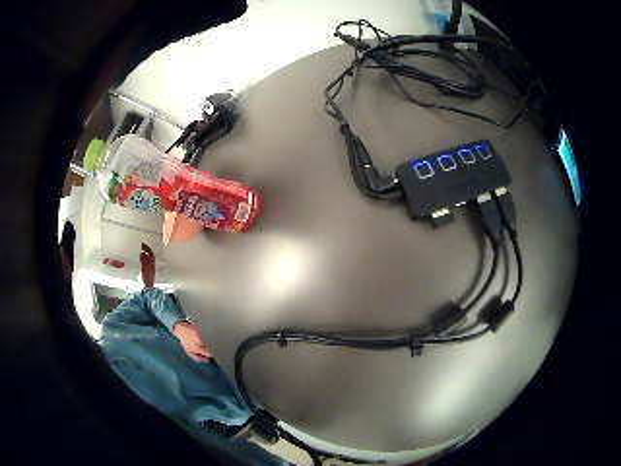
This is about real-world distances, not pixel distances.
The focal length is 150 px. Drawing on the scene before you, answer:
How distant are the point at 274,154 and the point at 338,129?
0.283ft

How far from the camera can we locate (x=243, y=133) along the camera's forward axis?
9.72 inches

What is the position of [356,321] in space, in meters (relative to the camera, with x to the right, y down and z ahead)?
(0.029, 0.068, 0.089)

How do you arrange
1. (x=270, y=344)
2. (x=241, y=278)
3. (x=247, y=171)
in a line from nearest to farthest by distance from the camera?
(x=270, y=344)
(x=241, y=278)
(x=247, y=171)

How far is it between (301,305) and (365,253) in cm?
6.8

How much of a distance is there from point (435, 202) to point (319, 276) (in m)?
0.094

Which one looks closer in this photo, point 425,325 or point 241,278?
point 425,325

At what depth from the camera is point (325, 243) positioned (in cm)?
11.3

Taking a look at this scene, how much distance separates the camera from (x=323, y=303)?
0.341ft

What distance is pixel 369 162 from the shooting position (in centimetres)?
9.7

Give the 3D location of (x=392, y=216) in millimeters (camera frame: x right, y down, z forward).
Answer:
(52, -5, 92)

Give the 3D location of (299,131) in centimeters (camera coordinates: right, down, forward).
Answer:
(-1.9, -11.3, 15.8)

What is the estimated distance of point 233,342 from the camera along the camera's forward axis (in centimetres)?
14.9

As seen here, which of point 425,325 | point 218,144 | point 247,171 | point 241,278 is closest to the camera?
point 425,325

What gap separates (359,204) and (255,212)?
0.372 ft

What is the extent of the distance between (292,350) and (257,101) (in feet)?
1.484

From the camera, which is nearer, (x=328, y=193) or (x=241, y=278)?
(x=328, y=193)

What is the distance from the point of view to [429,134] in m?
0.083

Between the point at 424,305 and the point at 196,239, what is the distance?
0.361 meters

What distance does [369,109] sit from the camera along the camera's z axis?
11.6 centimetres

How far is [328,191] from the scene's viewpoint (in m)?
0.121

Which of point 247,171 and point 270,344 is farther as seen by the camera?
point 247,171

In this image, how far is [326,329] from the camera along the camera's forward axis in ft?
0.320
